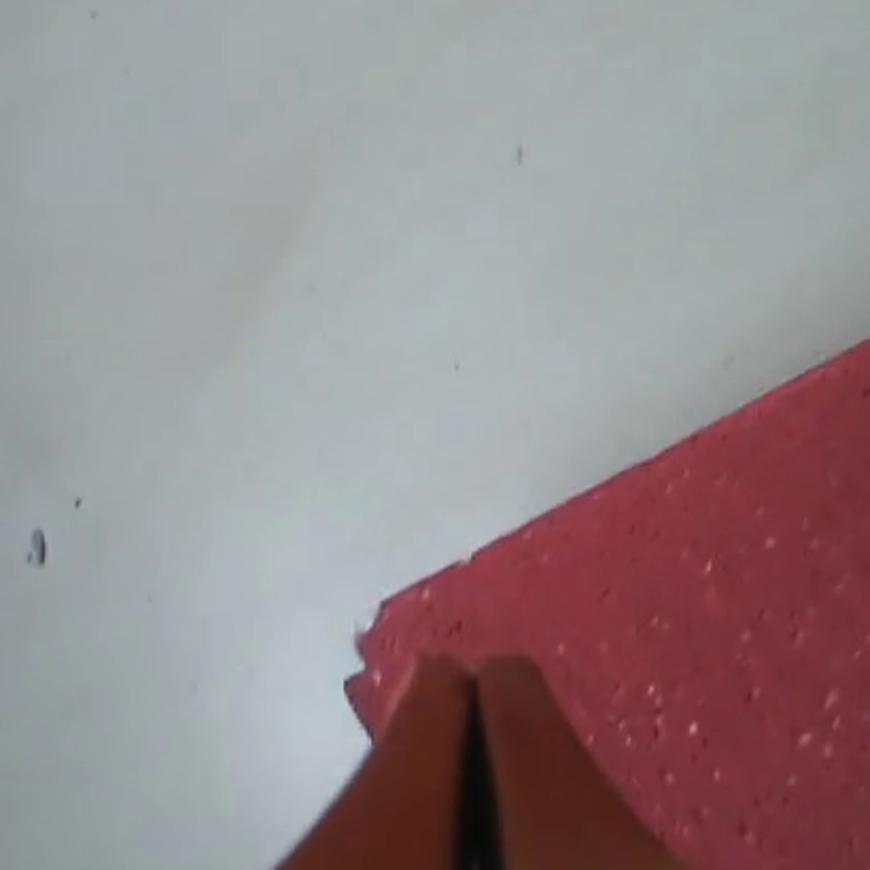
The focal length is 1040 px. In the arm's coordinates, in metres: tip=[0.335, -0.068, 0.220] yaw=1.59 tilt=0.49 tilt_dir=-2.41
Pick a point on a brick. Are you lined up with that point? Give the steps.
Brick: at (805, 703)
Where the gripper would land: (653, 599)
Offset right in the image ≈ 0.034 m
Offset up in the image ≈ -0.022 m
Image right, in the arm's axes = (cos(yaw), sin(yaw)) = (cos(1.59), sin(1.59)) = (-0.019, 1.000)
Image up, in the arm's axes = (-sin(yaw), cos(yaw)) = (-1.000, -0.019)
Move = offset right × image right + offset up × image up = 0.034 × (-0.019, 1.000) + (-0.022) × (-1.000, -0.019) = (0.021, 0.034) m
Goal = tip + move = (0.335, -0.068) + (0.021, 0.034) = (0.356, -0.034) m
Distance to move = √(0.021² + 0.034²) = 0.040 m
Lined up (within 0.02 m)? 0.040 ≥ 0.02, so no
